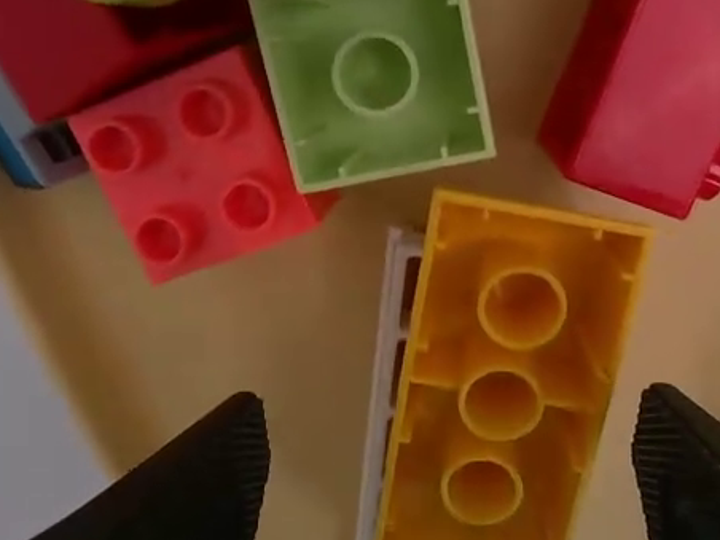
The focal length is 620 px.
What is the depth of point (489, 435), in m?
0.098
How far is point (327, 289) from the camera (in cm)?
13.0
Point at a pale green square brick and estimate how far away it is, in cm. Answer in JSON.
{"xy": [375, 69], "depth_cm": 10.0}
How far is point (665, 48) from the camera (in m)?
0.086
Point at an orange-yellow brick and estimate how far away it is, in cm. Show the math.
Pixel: (500, 406)
Edges: (403, 373), (605, 409)
Apparent size = sqrt((605 - 403)^2 + (409 - 373)^2) = 205 px
Physical size ≈ 3.1 cm
Depth = focal length * physical size / apparent size = 620 * 3.1 / 205 = 9.4 cm
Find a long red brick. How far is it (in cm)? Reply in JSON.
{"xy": [692, 0], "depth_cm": 8.5}
